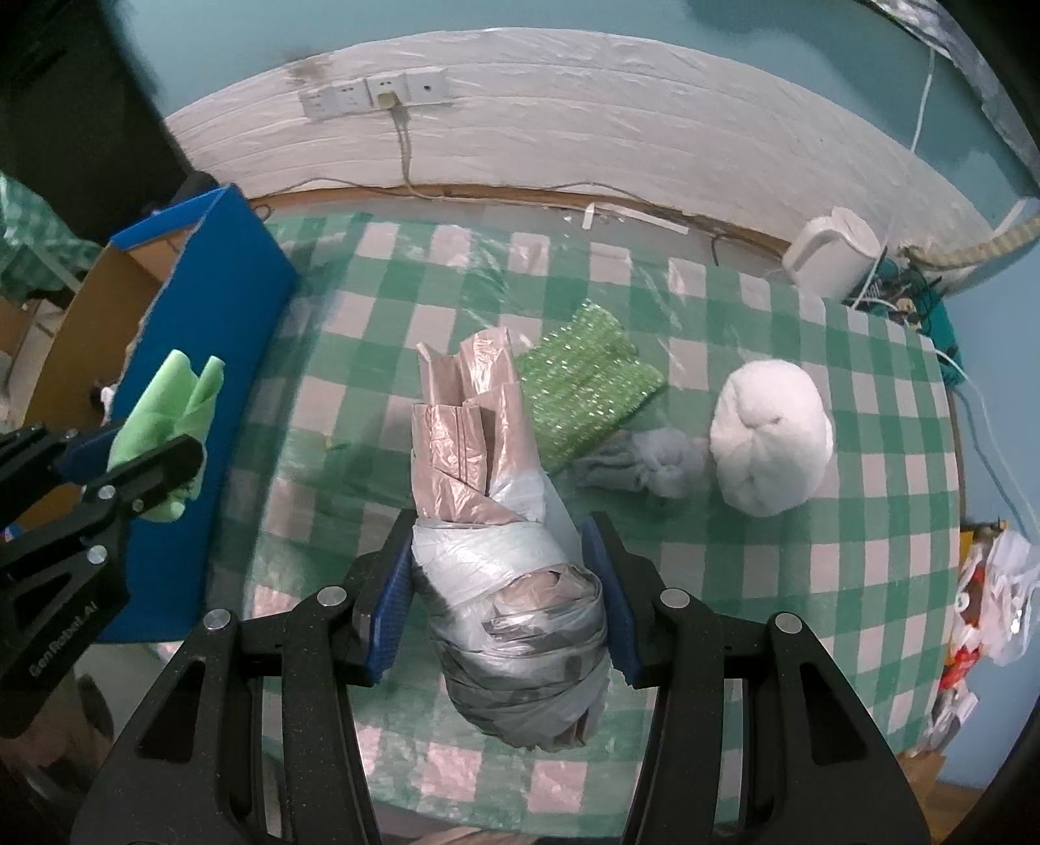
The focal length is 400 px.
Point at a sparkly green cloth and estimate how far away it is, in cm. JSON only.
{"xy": [585, 389], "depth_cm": 23.8}
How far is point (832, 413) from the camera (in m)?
0.233
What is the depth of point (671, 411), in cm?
24.5
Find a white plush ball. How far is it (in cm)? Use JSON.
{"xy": [769, 439], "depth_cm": 17.5}
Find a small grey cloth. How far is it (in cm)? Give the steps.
Position in the image: (641, 465)
Edges: (637, 492), (646, 429)
Size in the image = √((646 - 637)² + (492 - 429)²) = 64 px
Real size ≈ 3.6 cm
Distance = focal length × real size / size in the image = 400 × 3.6 / 64 = 22.5 cm
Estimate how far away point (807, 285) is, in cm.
56.8
